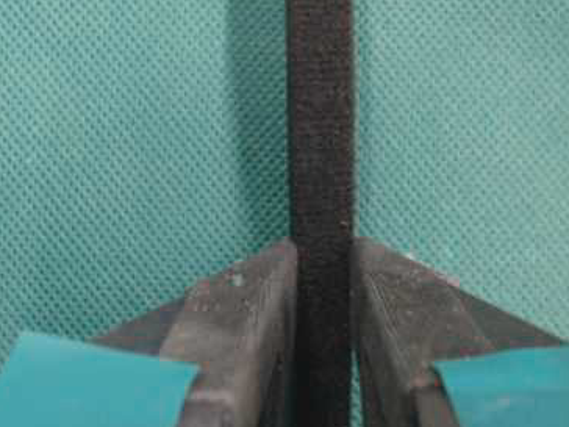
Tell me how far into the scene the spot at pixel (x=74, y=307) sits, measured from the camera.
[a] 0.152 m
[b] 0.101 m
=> [a]
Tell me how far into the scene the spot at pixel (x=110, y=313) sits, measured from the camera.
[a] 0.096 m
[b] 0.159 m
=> [b]
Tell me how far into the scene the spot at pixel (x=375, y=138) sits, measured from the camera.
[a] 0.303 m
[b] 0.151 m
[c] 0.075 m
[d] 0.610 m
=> [b]
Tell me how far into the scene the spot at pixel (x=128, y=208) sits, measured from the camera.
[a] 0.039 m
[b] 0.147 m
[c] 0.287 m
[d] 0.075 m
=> [b]
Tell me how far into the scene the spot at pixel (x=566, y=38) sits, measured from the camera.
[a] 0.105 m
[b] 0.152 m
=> [b]
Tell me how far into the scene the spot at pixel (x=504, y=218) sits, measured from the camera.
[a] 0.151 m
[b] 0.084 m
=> [a]
